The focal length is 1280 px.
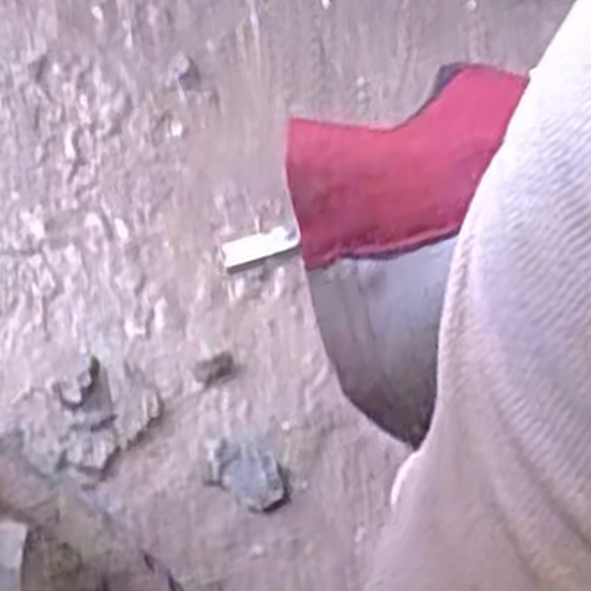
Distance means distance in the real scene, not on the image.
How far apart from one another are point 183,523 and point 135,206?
206 mm

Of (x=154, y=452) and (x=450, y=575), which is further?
(x=154, y=452)

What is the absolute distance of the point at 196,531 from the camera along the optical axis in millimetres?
713

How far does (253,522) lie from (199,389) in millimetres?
81

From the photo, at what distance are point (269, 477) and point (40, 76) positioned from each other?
312 millimetres

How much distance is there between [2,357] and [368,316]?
44.2cm

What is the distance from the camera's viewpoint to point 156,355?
75.6 cm

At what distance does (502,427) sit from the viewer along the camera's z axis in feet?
0.876

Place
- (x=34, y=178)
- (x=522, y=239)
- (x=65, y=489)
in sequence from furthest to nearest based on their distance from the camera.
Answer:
(x=34, y=178)
(x=65, y=489)
(x=522, y=239)

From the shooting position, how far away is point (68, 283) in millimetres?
774

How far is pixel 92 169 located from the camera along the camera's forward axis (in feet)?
2.662

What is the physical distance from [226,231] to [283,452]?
0.472 ft

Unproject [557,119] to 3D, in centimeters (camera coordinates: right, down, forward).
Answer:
(5.1, -3.4, 25.0)

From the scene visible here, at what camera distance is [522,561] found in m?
0.265

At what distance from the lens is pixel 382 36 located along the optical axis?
34.74 inches

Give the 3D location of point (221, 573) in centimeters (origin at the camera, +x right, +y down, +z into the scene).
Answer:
(-4.1, 14.9, 70.8)

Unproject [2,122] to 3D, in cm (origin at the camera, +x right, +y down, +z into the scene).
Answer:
(-19.4, -11.4, 82.8)

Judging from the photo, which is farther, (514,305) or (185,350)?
(185,350)

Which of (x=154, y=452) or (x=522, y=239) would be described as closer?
(x=522, y=239)

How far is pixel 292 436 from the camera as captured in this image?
73.7 cm

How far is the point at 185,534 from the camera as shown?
0.711 meters

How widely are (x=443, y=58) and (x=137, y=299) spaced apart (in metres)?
0.288

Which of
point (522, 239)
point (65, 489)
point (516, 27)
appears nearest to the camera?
point (522, 239)
